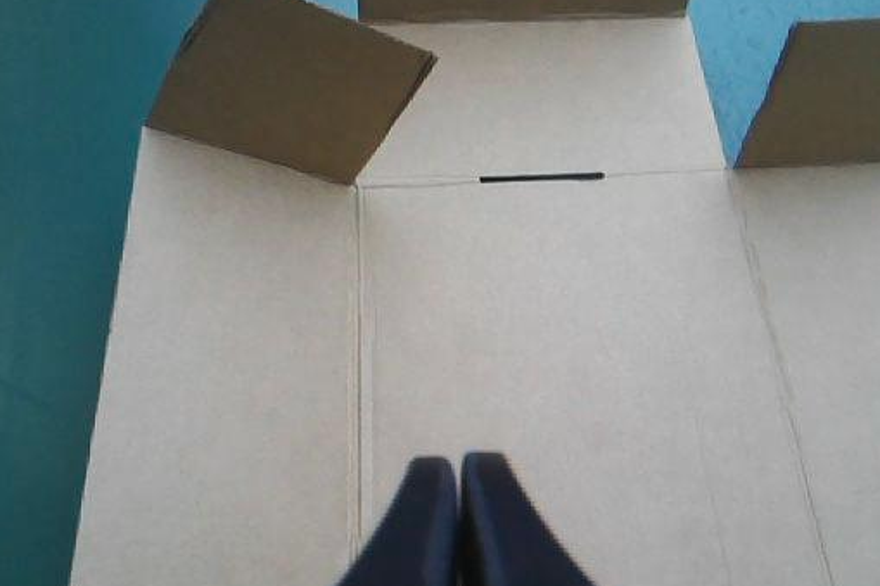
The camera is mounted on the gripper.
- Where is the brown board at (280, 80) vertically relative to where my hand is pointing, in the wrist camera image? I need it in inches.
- 1.1in up
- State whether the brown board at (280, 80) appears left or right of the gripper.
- left
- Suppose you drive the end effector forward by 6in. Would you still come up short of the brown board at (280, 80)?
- yep
